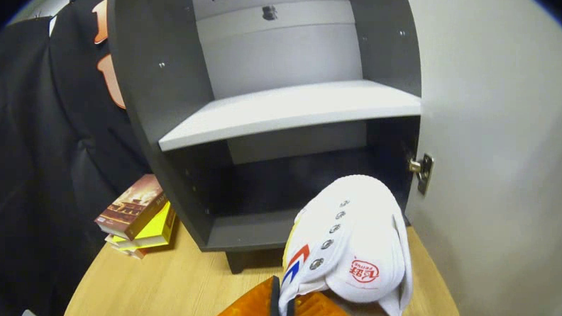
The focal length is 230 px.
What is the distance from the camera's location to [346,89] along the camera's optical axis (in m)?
0.37

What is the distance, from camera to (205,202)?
0.39 m

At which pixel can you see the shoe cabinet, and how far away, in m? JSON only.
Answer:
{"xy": [277, 110], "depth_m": 0.301}

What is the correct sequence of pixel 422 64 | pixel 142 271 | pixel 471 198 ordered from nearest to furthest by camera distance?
pixel 471 198
pixel 422 64
pixel 142 271

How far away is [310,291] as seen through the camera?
0.351 ft

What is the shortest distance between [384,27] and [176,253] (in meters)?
0.72

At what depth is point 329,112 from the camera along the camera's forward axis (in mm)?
262

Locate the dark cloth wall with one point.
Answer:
(28, 154)

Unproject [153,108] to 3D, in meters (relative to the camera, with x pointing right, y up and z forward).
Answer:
(-0.169, 0.080, 0.272)

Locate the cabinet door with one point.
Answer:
[505, 154]

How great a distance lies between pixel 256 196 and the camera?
0.47m

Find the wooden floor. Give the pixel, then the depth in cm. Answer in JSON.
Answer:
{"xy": [157, 302], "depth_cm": 36.5}

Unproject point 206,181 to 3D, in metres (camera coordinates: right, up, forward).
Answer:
(-0.140, -0.048, 0.415)

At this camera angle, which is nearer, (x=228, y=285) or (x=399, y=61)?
(x=399, y=61)

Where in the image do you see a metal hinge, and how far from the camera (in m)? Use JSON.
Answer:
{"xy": [422, 171], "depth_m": 0.278}

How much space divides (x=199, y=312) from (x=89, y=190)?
2.822ft

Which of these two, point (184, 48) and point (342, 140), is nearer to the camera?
point (184, 48)

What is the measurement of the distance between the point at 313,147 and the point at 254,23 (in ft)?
1.24

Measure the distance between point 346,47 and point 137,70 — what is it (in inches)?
16.14

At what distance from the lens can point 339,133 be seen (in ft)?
1.87

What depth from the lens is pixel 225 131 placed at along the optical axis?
0.901 ft

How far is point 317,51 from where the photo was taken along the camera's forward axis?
0.45m
